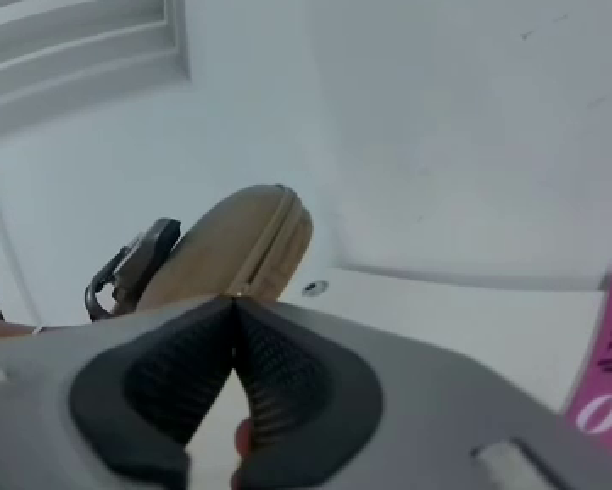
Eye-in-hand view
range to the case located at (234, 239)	5.9 inches
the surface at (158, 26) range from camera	30.3 inches
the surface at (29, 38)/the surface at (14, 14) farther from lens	The surface at (29, 38)
